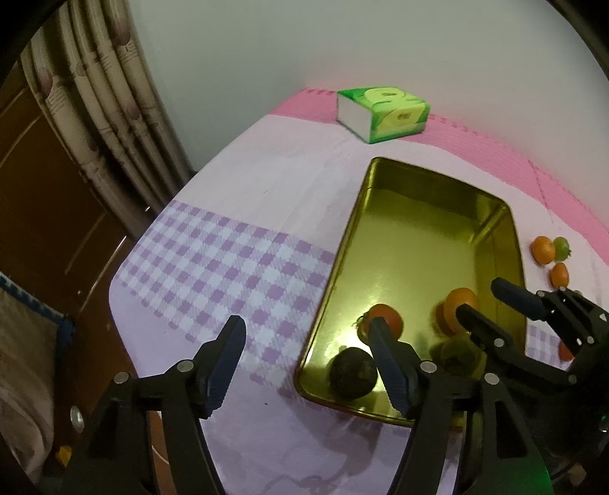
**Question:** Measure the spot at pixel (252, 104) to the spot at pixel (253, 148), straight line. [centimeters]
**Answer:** 37.5 centimeters or so.

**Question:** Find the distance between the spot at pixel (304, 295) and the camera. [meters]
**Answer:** That's 0.206 meters.

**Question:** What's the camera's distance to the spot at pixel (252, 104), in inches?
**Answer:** It's 22.4 inches away.

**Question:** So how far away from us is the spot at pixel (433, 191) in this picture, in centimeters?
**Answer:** Depth: 23.3 centimeters.

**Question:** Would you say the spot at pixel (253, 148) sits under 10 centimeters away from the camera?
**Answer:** no

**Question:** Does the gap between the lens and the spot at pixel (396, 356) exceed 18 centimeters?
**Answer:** no

